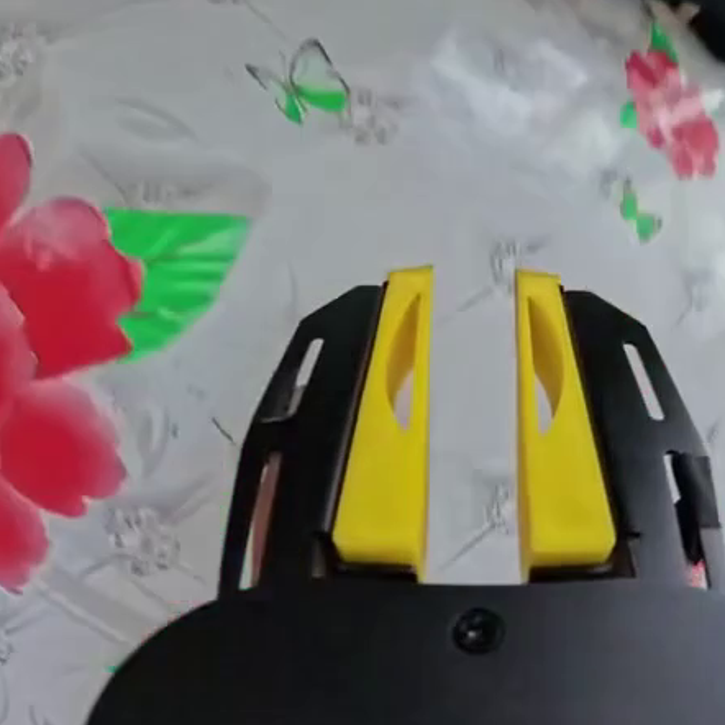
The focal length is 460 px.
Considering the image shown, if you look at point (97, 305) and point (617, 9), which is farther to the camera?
point (617, 9)

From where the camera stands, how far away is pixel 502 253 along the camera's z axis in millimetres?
227

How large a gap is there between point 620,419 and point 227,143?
0.186 meters

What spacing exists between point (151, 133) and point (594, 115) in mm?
269

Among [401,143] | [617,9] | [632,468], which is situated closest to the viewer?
[632,468]

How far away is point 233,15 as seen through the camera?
0.598 feet

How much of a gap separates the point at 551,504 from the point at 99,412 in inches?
6.75

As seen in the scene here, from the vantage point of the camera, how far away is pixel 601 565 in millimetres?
61

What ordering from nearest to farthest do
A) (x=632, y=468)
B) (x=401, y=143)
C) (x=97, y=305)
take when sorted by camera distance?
(x=632, y=468)
(x=97, y=305)
(x=401, y=143)

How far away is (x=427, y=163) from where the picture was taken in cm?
21.4

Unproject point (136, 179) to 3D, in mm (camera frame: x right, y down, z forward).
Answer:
(-98, -70, 175)

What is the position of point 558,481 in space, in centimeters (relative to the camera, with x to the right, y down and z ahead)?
(3.0, 2.0, 6.9)

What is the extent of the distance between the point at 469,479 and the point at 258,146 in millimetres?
184

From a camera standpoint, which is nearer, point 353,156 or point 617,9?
point 353,156

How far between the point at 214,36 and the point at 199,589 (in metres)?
0.243

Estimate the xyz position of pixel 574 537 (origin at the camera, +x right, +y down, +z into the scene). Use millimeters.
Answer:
(30, 27, 62)

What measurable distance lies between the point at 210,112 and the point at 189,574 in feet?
0.641

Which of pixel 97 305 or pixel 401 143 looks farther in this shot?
pixel 401 143

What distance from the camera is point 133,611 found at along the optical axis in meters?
0.178

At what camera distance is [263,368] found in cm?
19.4

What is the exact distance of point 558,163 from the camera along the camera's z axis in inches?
9.45

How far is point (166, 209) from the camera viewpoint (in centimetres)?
17.9

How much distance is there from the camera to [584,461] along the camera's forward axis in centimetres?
7.0
